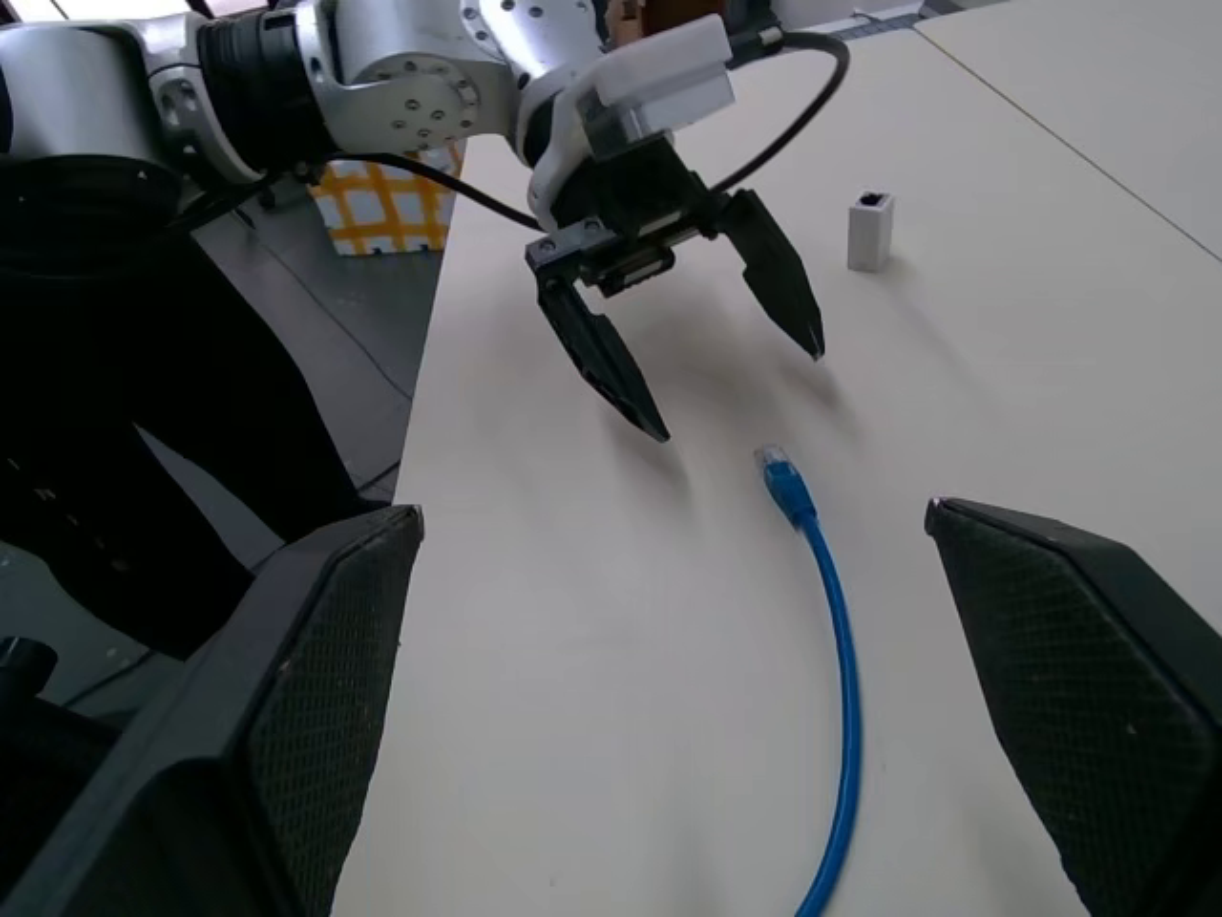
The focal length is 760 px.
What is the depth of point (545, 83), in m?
0.291
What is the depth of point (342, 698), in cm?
7.4
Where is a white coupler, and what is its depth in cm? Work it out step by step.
Location: (873, 230)
Endpoints: (865, 272), (873, 192)
Span in the image = √((873 − 865)² + (272 − 192)²) = 80 px
Actual span ≈ 3.9 cm
Depth = focal length × actual span / span in the image = 760 × 3.9 / 80 = 37.0 cm
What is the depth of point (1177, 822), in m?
0.060
